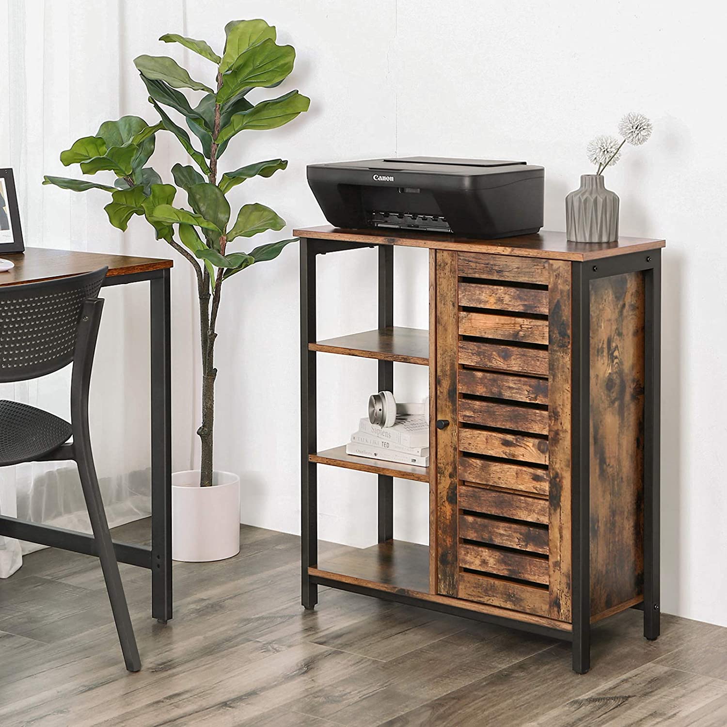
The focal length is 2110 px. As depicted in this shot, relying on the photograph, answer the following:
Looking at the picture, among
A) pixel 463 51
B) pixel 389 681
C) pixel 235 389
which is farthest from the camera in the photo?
pixel 235 389

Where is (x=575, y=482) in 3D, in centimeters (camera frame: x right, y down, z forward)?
(50, 28, 499)

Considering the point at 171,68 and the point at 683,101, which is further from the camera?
the point at 171,68

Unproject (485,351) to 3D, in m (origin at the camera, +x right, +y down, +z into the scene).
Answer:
(0.30, -0.03, 5.20)

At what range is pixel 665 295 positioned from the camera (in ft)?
18.5

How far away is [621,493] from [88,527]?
238 cm

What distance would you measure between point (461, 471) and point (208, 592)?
1.14m

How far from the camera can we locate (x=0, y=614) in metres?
5.81

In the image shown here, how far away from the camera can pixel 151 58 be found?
21.1 ft

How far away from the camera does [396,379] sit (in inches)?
258

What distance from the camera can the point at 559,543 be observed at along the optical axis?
5.08 meters

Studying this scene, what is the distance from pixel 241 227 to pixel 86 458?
1.63m

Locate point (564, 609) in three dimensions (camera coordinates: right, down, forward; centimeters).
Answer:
(48, 59, 509)

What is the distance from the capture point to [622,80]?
560cm

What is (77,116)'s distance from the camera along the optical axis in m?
6.86

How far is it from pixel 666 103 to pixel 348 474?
1884mm

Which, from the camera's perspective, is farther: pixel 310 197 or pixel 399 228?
pixel 310 197

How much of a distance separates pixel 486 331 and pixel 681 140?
0.78 meters

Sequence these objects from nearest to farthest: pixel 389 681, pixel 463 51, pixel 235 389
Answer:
pixel 389 681 → pixel 463 51 → pixel 235 389

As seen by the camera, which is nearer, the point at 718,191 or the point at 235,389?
the point at 718,191

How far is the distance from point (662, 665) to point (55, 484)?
254cm

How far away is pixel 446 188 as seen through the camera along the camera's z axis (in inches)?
201

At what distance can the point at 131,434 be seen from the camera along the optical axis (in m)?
7.33
